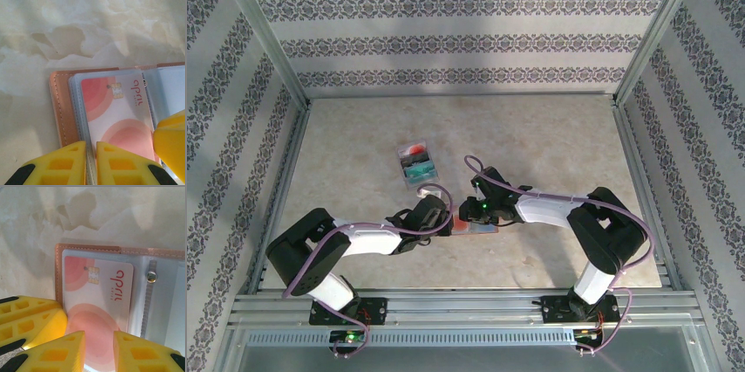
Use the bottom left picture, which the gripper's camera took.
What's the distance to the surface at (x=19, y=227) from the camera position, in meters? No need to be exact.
0.17
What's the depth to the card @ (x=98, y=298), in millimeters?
104
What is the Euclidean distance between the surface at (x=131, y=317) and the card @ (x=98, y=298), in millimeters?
25
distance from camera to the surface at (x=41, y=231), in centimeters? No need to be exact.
15
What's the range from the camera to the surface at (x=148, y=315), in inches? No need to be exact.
3
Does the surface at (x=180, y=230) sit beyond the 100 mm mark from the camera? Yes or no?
No
